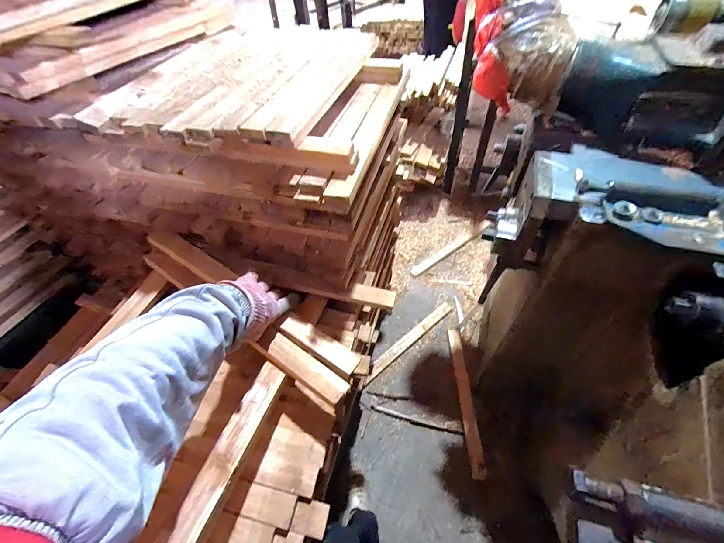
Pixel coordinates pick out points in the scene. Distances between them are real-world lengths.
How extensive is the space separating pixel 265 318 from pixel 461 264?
45.02 inches

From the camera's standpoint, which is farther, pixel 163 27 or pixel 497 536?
pixel 497 536

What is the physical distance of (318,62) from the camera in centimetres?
64.7

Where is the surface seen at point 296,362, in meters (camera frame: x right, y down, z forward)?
(-0.107, 0.149, 0.518)

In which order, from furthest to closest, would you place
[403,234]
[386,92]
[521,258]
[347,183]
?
1. [403,234]
2. [386,92]
3. [521,258]
4. [347,183]

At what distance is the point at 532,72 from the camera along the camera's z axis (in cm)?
57.7

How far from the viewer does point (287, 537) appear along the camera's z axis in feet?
1.49

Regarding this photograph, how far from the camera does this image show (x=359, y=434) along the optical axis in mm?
1050

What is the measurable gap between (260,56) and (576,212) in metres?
0.67

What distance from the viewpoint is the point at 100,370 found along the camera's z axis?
10.00 inches

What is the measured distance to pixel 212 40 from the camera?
72.2cm

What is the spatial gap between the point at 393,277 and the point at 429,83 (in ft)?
2.85

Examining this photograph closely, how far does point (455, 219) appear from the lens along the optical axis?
1.65m

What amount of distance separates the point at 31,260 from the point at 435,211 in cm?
170.2

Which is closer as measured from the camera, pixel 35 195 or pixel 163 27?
pixel 163 27

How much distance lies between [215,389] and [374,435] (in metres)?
0.66

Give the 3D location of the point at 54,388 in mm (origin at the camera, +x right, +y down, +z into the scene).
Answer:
(-228, 86, 234)

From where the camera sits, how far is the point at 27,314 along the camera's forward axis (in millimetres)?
1171

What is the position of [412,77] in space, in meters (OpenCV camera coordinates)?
(0.234, -0.892, 1.453)

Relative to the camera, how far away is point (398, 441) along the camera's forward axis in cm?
103.5

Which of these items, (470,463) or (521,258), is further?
(470,463)

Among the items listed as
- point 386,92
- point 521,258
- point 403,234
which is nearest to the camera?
point 521,258

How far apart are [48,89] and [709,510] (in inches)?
38.20
